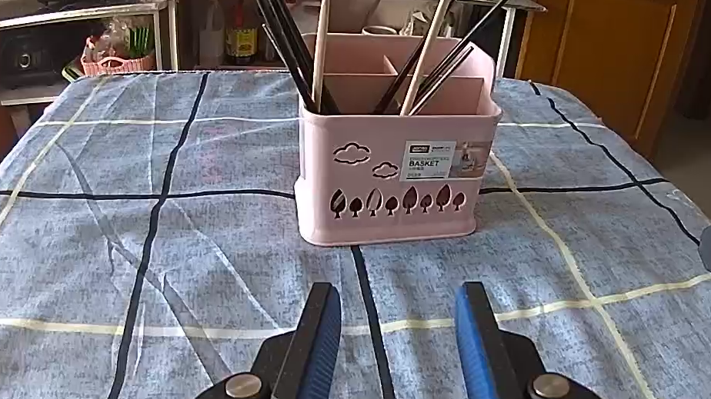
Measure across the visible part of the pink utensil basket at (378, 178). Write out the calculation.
Actual span: about 14.3 cm
Edge pixels: (300, 138), (491, 145)
Span in pixels = sqrt((491 - 300)^2 + (145 - 138)^2) = 191 px
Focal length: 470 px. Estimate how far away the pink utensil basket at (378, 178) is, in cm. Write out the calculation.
Depth = focal length * actual span / span in pixels = 470 * 14.3 / 191 = 35.2 cm
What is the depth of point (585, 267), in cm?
36.4
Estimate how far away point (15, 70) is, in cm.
115.0
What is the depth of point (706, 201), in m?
1.997
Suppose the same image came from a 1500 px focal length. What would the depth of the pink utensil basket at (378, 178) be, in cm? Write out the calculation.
Depth = focal length * actual span / span in pixels = 1500 * 14.3 / 191 = 112.3 cm
